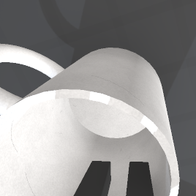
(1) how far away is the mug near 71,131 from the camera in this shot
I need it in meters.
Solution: 0.165 meters
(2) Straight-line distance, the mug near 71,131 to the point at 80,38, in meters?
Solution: 0.066 meters
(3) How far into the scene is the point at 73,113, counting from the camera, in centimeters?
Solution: 17.9 centimeters
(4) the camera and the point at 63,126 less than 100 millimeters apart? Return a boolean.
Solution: false
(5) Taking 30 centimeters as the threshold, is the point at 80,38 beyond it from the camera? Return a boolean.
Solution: false
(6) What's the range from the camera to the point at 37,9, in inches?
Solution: 6.3 inches
